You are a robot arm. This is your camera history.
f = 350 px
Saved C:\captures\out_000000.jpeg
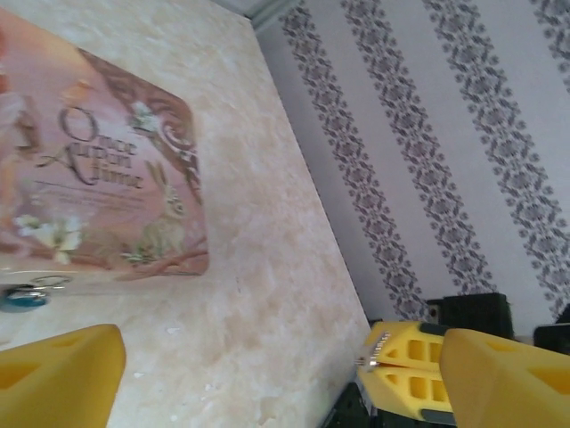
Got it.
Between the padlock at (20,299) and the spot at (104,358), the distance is 18.7 cm.
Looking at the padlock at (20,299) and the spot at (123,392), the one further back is the spot at (123,392).
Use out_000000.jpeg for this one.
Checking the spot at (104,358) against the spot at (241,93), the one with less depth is the spot at (104,358).
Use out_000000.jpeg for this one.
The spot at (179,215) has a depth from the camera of 29.6 cm.
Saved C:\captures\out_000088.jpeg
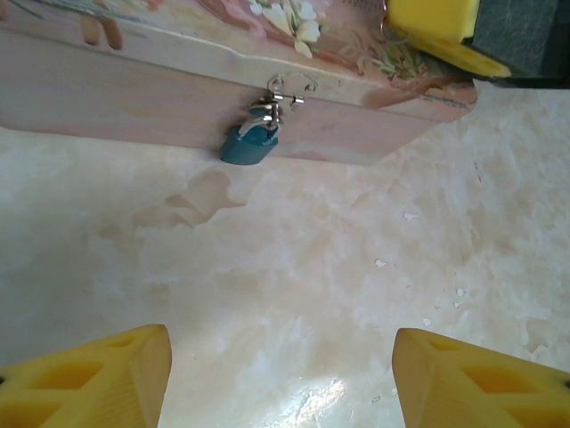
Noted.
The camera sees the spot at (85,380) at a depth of 7.3 cm.
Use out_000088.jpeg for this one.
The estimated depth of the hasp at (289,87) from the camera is 14.7 cm.
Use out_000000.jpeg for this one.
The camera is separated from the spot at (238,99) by 59.6 cm.
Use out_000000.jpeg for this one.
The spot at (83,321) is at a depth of 28.8 cm.
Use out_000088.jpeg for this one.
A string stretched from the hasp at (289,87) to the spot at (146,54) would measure 5.7 cm.
